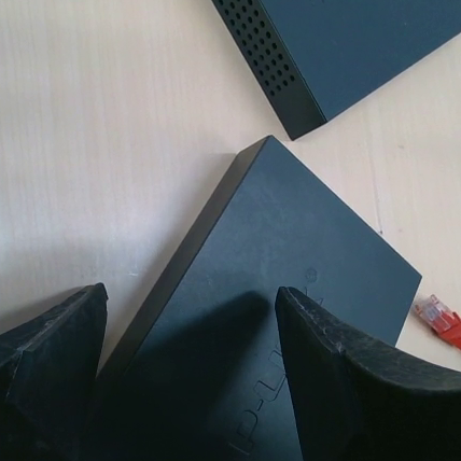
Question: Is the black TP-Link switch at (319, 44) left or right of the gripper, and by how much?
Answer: 5.3 centimeters right

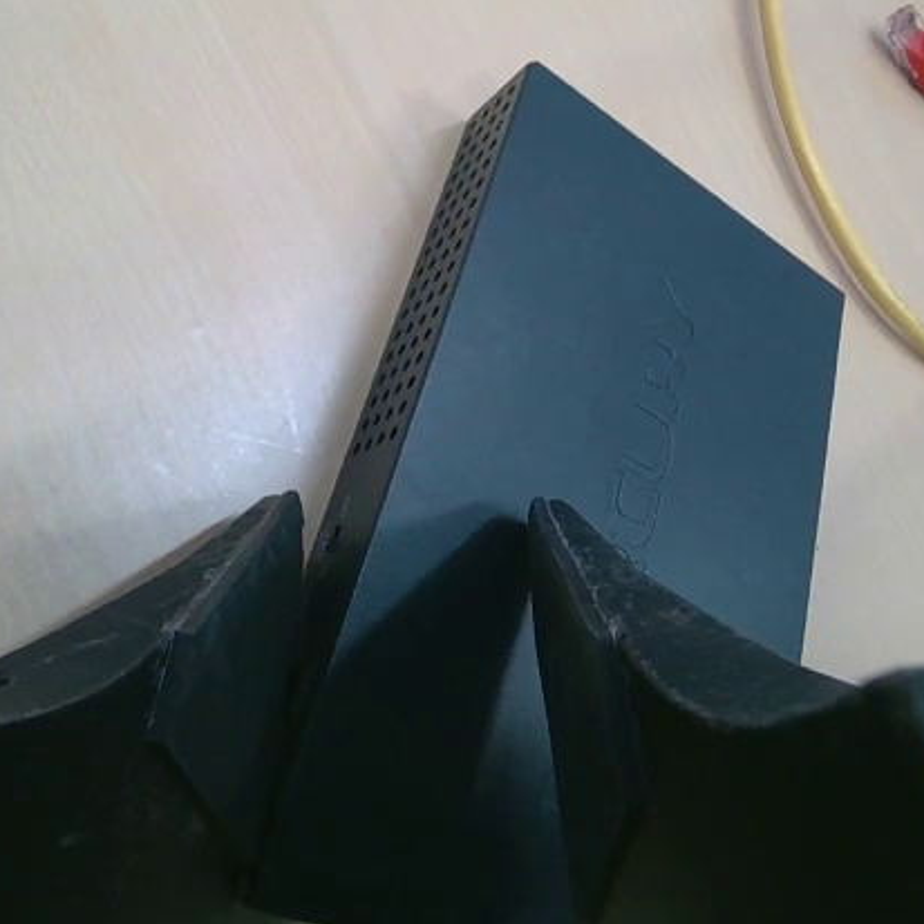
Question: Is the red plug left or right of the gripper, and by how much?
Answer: 16.6 centimeters right

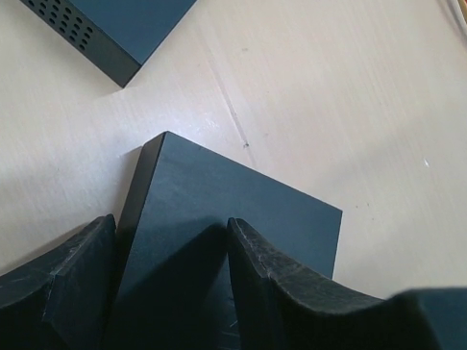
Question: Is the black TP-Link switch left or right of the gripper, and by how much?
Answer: 2.2 centimeters left

